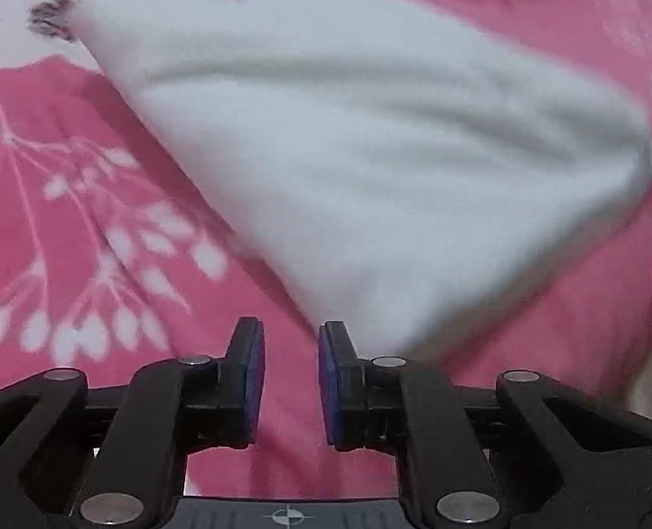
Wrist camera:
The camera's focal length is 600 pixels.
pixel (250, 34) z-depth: 29.1 cm.
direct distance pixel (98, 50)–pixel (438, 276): 22.1 cm.
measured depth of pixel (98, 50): 30.1 cm.
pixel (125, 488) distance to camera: 6.7 cm.
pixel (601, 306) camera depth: 27.2 cm.
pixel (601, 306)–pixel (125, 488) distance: 25.8 cm.
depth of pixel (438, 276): 22.4 cm.
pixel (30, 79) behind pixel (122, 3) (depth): 6.8 cm.
